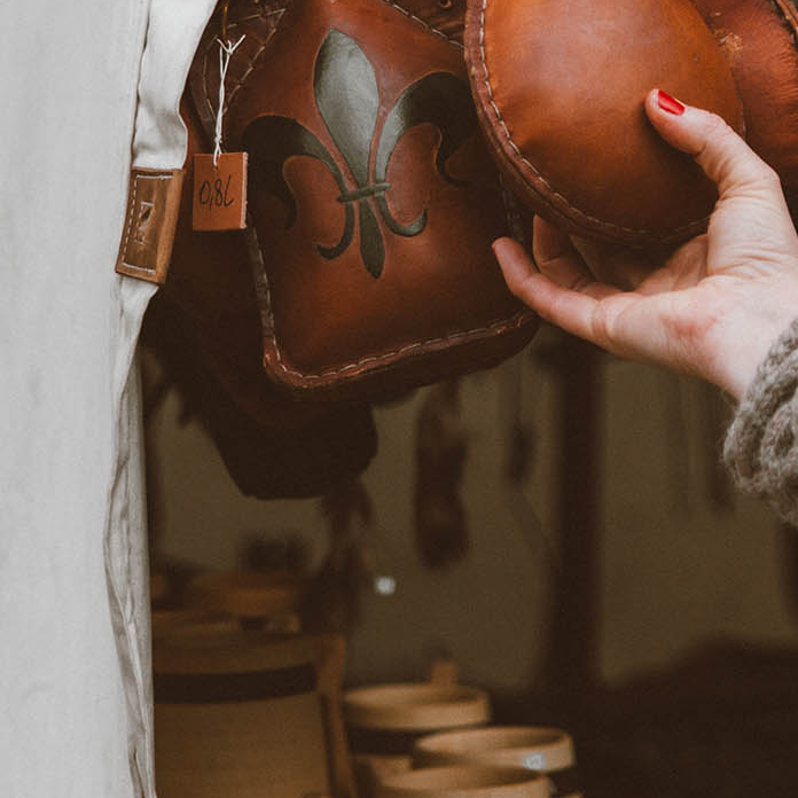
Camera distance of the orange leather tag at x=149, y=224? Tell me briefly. Close to 106.5cm.
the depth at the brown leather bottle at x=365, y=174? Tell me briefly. 109.5cm from the camera.
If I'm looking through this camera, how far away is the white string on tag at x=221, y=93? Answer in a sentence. It's 111.7cm away.
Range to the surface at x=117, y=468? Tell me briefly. Estimated at 107.0cm.
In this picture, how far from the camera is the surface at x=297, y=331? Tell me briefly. About 109.9cm from the camera.
